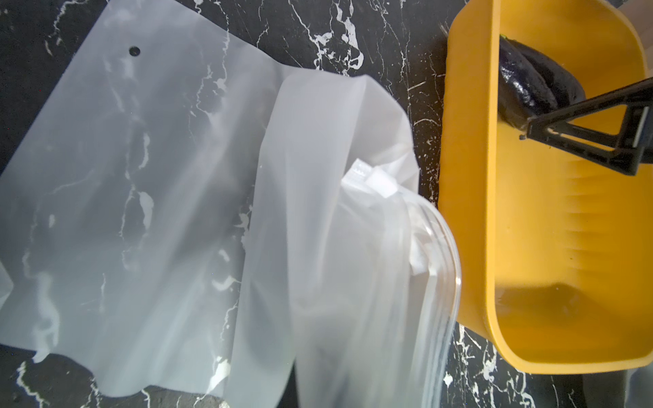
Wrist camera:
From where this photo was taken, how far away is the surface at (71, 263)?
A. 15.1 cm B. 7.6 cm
A

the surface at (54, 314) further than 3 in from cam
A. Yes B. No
A

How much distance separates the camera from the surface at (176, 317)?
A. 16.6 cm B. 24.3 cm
A

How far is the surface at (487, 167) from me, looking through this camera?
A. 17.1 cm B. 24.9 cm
A

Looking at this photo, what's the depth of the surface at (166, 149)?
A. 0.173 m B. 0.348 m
A

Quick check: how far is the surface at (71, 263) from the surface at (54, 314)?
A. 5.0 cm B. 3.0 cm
B

